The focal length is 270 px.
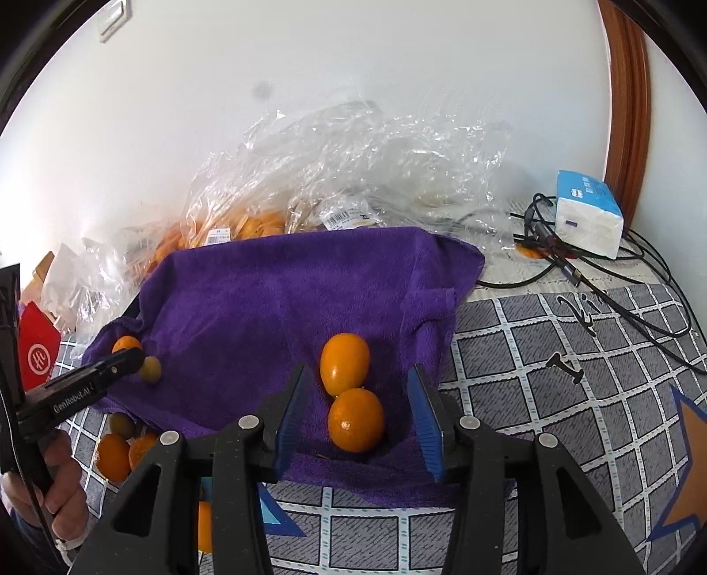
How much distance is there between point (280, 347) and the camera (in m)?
0.207

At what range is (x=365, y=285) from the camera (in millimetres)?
243

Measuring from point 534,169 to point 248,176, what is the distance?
1.402 ft

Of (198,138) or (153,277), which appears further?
(198,138)

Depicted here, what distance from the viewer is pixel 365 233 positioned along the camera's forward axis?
0.826 ft

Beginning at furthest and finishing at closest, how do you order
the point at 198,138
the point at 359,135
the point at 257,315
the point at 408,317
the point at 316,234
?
the point at 198,138 → the point at 359,135 → the point at 316,234 → the point at 257,315 → the point at 408,317

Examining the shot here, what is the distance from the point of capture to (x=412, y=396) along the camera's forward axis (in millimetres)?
103

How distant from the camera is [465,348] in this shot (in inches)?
7.23

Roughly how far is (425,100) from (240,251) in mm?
305

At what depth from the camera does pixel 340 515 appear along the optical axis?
116 millimetres

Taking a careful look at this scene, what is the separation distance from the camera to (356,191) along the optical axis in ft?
0.958

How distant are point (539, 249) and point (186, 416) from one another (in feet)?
1.229

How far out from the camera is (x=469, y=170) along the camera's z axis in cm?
27.3

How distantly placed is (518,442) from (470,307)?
149 millimetres

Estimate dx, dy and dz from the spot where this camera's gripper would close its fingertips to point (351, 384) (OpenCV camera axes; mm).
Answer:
(-5, 13, 26)

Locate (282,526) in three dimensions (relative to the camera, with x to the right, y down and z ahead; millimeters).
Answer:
(-45, 131, 114)

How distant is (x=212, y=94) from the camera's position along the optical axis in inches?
10.72

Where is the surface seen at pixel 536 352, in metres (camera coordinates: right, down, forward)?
(0.126, 0.037, 0.161)

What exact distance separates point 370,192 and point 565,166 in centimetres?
33.4

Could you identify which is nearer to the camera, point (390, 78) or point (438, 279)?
point (438, 279)

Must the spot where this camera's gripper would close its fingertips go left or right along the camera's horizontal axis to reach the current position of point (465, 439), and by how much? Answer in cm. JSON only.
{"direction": "right", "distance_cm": 3.1}

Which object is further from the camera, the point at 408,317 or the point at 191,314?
the point at 191,314

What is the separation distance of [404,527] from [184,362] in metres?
0.221

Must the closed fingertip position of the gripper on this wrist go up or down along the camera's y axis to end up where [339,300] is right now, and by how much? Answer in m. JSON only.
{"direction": "up", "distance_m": 0.037}

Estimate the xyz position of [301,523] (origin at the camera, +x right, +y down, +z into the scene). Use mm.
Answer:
(-33, 127, 115)

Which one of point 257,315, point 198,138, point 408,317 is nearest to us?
point 408,317

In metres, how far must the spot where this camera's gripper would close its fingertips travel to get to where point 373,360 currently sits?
0.056
